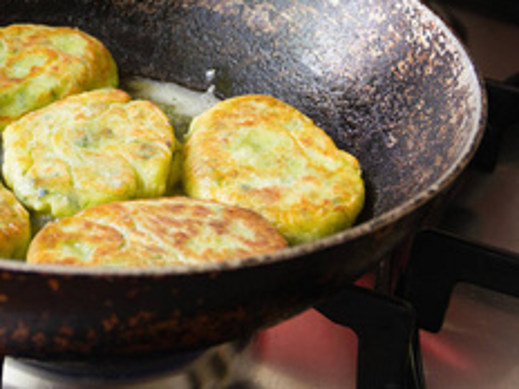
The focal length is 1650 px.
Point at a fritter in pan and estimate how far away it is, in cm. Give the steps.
Position in the image: (155, 235)
Opposite edges: (32, 242), (276, 231)
Apparent size = sqrt((276 - 32)^2 + (242 - 231)^2) = 244 px
True size ≈ 8.1 cm
Distance = focal length * true size / apparent size = 1650 * 8.1 / 244 = 54.8 cm
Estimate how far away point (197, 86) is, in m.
0.694
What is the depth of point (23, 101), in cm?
65.6
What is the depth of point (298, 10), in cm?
66.6
